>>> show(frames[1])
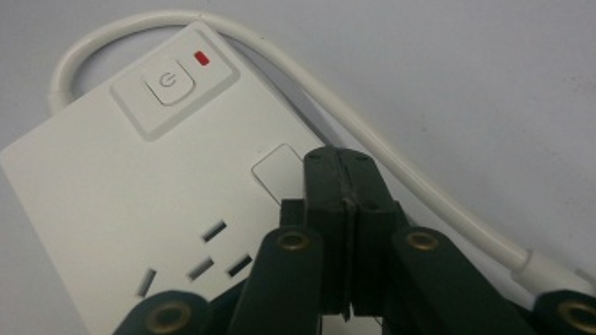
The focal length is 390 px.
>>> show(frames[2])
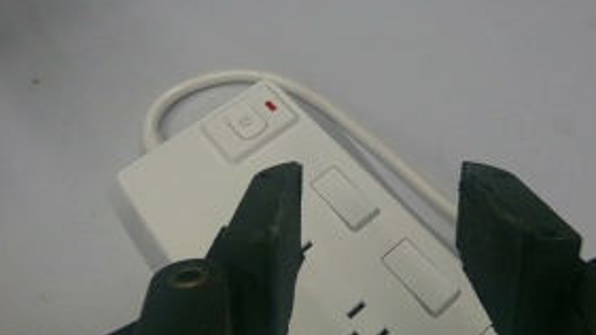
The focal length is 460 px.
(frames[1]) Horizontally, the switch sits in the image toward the left.
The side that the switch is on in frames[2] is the right.
